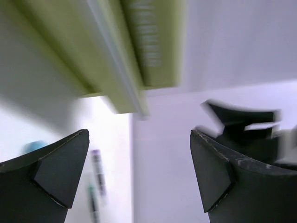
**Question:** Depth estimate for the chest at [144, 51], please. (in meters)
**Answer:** The distance between the lens and the chest at [144, 51] is 0.271 meters.

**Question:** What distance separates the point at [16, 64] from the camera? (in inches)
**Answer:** The depth of the point at [16, 64] is 8.5 inches.

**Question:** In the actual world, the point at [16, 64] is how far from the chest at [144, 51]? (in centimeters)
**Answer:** From the point at [16, 64] to the chest at [144, 51] it is 16.6 centimeters.

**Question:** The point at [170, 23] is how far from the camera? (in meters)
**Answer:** The camera is separated from the point at [170, 23] by 0.227 meters.

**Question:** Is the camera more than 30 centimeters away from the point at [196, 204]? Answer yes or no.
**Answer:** yes

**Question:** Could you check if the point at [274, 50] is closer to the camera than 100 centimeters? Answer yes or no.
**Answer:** yes

